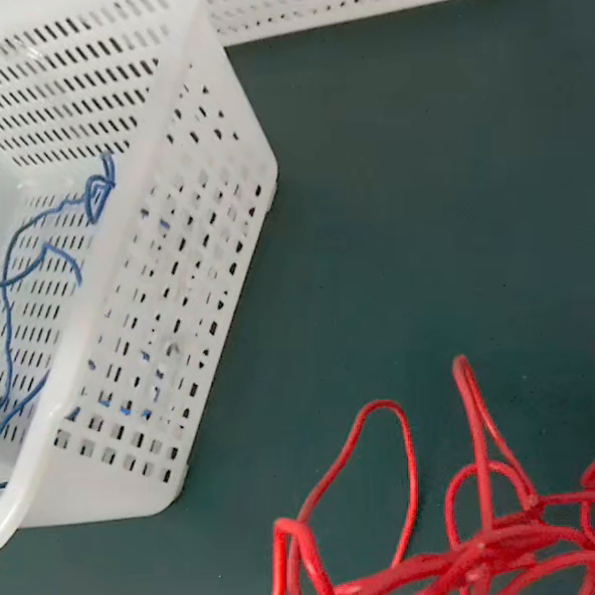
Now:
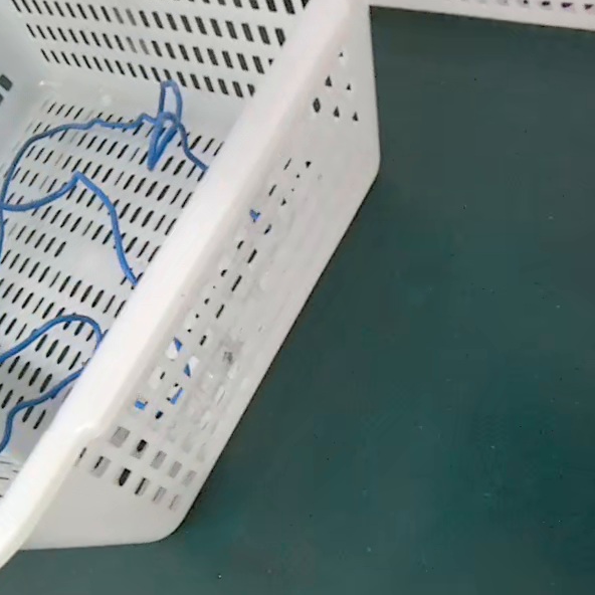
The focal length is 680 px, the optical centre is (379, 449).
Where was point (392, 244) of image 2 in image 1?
[299, 229]
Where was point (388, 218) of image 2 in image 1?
[293, 209]
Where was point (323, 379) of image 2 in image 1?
[264, 352]
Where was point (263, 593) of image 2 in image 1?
[247, 530]
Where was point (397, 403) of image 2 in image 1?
[321, 353]
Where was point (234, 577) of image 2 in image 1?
[224, 524]
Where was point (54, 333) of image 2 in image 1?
hidden
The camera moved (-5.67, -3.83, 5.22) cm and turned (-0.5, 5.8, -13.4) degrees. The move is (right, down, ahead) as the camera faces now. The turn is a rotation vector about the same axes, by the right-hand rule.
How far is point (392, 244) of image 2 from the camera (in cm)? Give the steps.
Match in image 1: (299, 229)
Lens distortion: small, but non-square pixels can throw off triangulation
Estimated depth ≈ 29.8 cm
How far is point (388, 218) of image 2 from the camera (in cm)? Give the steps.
Match in image 1: (293, 209)
Lens distortion: small, but non-square pixels can throw off triangulation
Estimated depth ≈ 30.3 cm
